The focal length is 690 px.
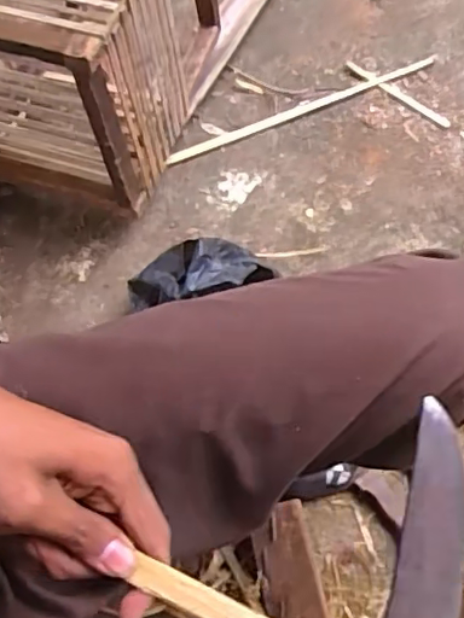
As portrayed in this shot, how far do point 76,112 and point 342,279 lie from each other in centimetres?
50.8

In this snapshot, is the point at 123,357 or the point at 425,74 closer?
the point at 123,357

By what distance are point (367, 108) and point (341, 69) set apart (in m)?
0.085

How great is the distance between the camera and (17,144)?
37.31 inches

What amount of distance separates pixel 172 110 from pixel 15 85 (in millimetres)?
226

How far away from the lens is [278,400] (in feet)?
1.456

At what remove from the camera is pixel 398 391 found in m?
0.442

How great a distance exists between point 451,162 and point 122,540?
2.870ft

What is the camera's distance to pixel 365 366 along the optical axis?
0.433m

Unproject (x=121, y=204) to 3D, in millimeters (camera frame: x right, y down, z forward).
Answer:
(-150, -143, 925)

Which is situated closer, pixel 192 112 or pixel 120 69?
pixel 120 69

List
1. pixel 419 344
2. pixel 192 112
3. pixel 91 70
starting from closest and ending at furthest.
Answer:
pixel 419 344
pixel 91 70
pixel 192 112

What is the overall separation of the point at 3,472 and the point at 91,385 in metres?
0.125

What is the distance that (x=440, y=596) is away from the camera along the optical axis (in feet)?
1.058

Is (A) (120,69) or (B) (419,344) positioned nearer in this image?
(B) (419,344)

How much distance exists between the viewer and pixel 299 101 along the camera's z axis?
1090 millimetres

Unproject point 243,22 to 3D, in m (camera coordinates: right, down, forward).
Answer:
(0.019, -0.477, 1.112)

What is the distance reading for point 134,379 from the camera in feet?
1.467

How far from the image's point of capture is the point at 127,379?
1.470ft

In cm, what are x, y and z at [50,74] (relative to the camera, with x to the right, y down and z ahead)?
(-21.2, -27.5, 78.5)

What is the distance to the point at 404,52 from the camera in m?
1.133

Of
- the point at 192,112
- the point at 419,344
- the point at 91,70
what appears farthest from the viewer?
the point at 192,112

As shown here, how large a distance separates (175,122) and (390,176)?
339mm
